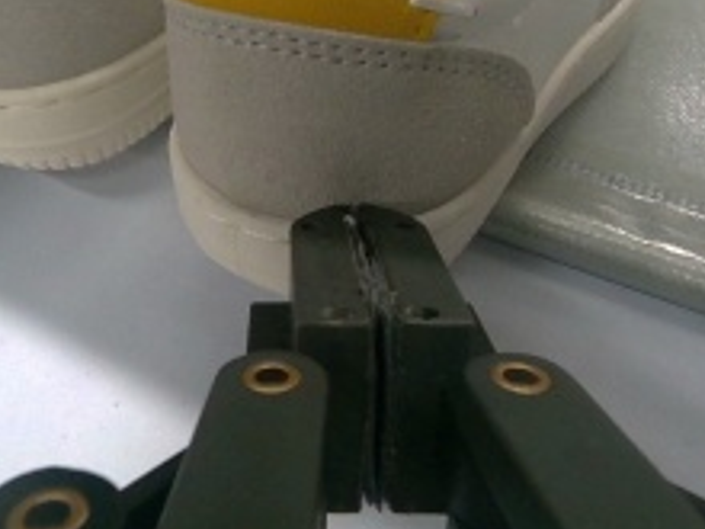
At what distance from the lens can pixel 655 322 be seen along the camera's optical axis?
142 mm

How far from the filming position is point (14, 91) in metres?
0.137

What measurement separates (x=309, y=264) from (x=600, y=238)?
0.085 metres

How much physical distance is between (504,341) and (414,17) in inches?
3.18

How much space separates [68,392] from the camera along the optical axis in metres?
0.139

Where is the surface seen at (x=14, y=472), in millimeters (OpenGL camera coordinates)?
(-65, -40, -130)

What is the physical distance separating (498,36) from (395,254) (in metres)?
0.028

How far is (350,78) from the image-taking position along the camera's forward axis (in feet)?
0.261

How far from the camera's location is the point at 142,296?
5.92 inches

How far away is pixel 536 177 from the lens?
159 millimetres

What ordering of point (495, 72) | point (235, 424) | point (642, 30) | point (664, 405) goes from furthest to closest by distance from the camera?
point (642, 30), point (664, 405), point (495, 72), point (235, 424)

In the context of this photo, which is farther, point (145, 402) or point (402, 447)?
point (145, 402)

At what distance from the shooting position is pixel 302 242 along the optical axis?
8.9cm

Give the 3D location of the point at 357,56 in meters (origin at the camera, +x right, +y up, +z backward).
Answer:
(0.000, 0.023, -0.077)

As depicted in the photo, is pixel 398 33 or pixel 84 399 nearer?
pixel 398 33

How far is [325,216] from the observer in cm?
9.4

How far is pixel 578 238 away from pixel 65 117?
0.111 m

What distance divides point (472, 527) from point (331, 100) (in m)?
0.049

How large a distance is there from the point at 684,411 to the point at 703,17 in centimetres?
11.2

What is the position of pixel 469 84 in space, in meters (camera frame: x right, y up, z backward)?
(0.014, 0.022, -0.085)

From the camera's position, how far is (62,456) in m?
0.131

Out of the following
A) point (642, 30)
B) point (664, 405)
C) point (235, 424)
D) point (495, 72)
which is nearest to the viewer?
point (235, 424)

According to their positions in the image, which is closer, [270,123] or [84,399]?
[270,123]
